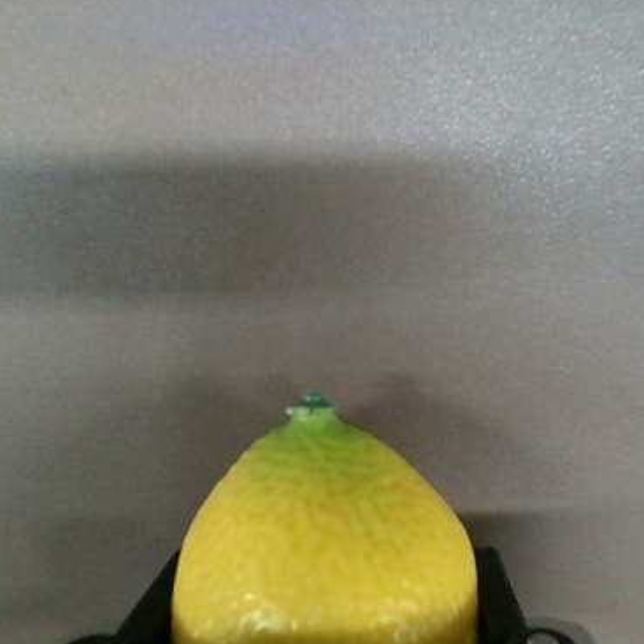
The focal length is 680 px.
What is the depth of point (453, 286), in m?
0.15
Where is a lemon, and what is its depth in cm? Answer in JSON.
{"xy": [325, 604], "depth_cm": 10.5}
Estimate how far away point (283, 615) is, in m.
0.10
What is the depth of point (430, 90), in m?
0.14
